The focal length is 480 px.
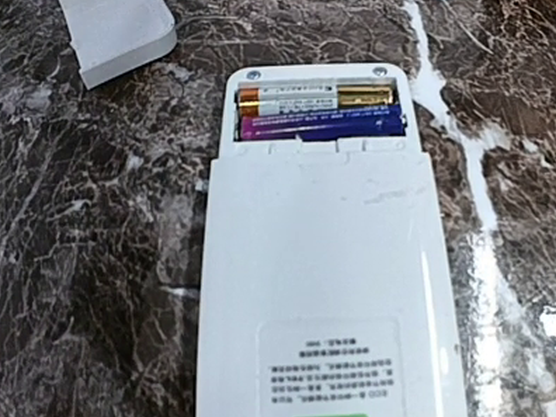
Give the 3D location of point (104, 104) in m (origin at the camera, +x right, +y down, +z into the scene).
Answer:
(-0.058, -0.034, 0.151)

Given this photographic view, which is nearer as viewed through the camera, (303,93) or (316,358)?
(316,358)

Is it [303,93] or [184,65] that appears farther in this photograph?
[184,65]

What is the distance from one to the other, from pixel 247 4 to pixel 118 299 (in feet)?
0.38

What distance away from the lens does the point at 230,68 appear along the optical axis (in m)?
0.15

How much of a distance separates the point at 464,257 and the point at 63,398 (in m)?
0.11

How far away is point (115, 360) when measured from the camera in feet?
0.36

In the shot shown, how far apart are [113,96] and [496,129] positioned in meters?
0.12

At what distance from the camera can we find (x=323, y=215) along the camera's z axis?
0.351 feet

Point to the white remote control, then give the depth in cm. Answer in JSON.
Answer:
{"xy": [318, 357], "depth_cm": 9.2}

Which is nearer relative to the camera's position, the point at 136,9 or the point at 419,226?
the point at 419,226

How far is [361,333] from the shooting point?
0.09 metres

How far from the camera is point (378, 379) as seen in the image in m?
0.09

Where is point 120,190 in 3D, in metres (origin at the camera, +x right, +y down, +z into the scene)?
(-0.046, -0.005, 0.134)

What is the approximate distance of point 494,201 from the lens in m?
0.13

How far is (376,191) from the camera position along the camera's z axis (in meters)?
0.11

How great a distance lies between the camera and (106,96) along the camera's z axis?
0.15 meters

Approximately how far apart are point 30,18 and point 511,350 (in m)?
0.21
